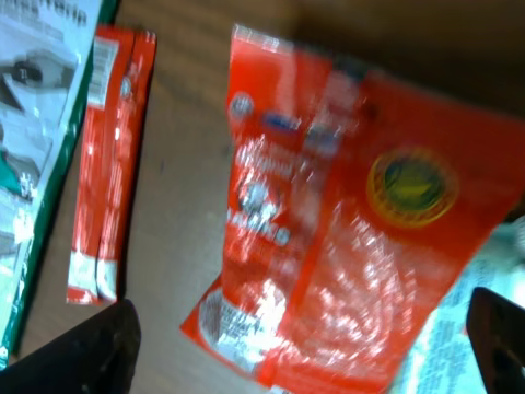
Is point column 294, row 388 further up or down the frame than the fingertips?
down
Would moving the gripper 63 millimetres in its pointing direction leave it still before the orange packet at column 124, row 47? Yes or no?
yes
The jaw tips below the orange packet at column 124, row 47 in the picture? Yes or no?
yes
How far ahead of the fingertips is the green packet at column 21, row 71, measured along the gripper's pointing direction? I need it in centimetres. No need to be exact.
about 12 centimetres
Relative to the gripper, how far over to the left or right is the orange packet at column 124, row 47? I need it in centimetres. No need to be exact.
9 centimetres left
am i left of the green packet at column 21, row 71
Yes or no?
no
